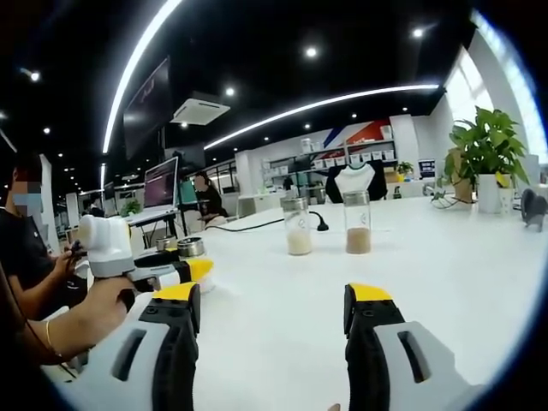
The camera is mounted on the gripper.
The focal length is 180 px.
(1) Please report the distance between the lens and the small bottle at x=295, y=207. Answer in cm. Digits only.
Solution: 36.8
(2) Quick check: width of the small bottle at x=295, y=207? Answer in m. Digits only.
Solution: 0.051
